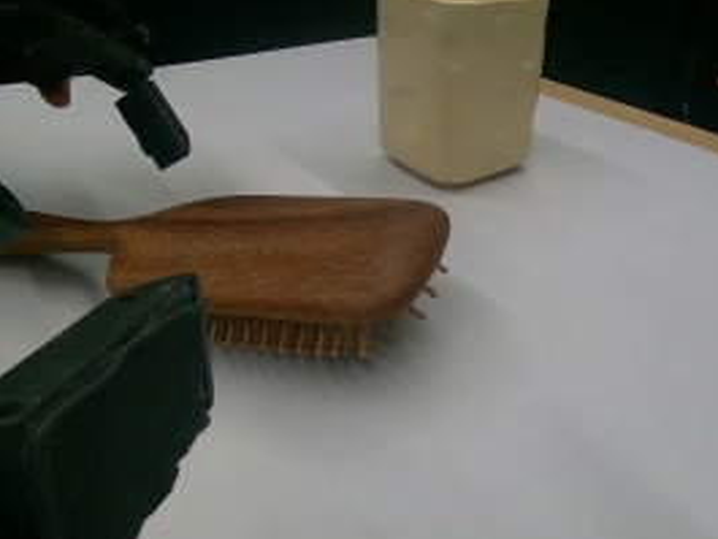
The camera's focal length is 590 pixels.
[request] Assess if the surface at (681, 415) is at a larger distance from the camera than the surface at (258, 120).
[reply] No
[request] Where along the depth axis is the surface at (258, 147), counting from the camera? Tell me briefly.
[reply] 16.6 inches from the camera.
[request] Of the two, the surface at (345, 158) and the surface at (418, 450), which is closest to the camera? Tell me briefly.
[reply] The surface at (418, 450), it seems.
